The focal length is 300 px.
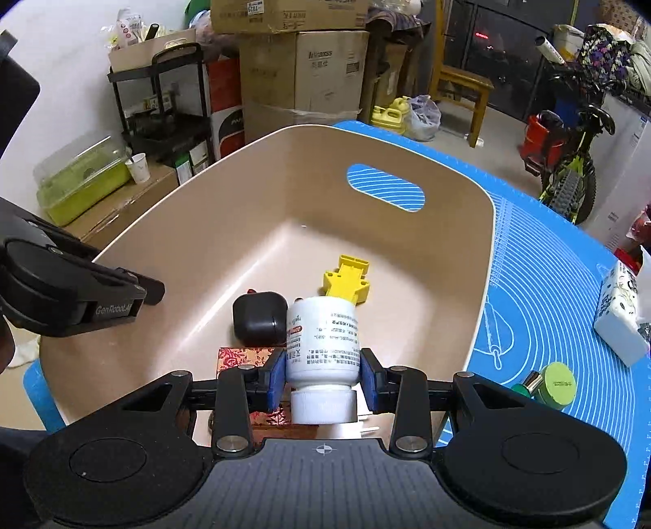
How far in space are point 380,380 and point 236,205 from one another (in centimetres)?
20.5

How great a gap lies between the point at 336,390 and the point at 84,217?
0.927 m

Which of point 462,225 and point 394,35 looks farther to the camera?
point 394,35

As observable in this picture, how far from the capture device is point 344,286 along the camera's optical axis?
0.261 meters

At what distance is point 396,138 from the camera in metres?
0.512

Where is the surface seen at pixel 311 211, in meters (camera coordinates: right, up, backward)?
(-0.014, 0.080, -0.322)

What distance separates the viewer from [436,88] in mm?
1418

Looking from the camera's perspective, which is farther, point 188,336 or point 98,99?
point 98,99

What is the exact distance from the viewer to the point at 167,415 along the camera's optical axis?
6.2cm

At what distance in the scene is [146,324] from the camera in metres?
0.201

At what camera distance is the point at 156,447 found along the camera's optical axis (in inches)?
1.97

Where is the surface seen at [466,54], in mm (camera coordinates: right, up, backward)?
(1333, 2185, -2014)

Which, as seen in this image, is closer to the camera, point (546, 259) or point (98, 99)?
point (546, 259)

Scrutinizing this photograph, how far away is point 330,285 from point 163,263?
139mm

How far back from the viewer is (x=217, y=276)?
0.865 ft

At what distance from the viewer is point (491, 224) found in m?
0.187

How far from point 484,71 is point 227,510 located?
3.277m
